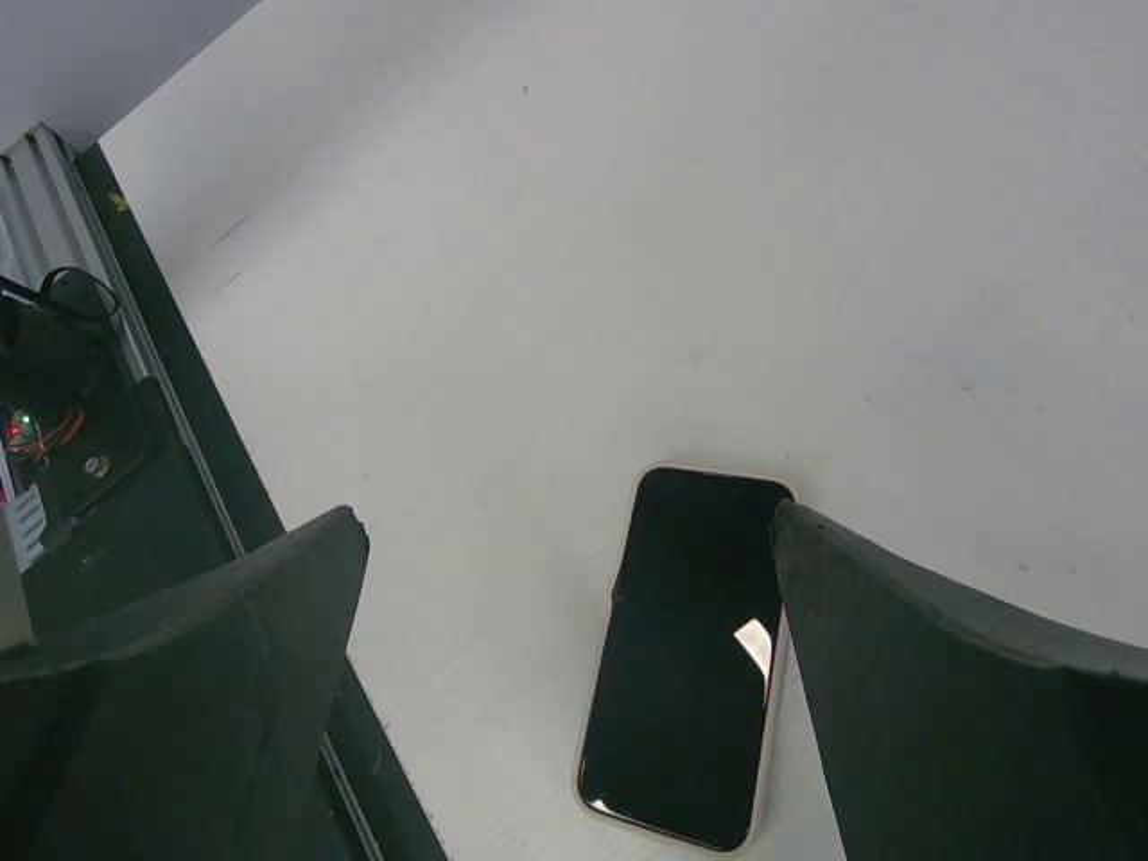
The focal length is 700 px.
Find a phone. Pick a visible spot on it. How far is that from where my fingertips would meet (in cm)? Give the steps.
Where the fingertips would meet: pixel (569, 523), depth ~ 14.9 cm
Phone: pixel (671, 757), depth ~ 27.4 cm
Ahead = object depth - fingertip depth = 27.4 - 14.9 = 12.5 cm
Right of the fingertips ~ 3.9 cm
Down from the fingertips ~ 10.7 cm
Distance = sqrt(ahead**2 + right**2 + down**2) = sqrt(12.5**2 + 3.9**2 + 10.7**2) = 16.9 cm
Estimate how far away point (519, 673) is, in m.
0.315
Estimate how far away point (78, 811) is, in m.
0.066
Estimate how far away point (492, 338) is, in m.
0.385
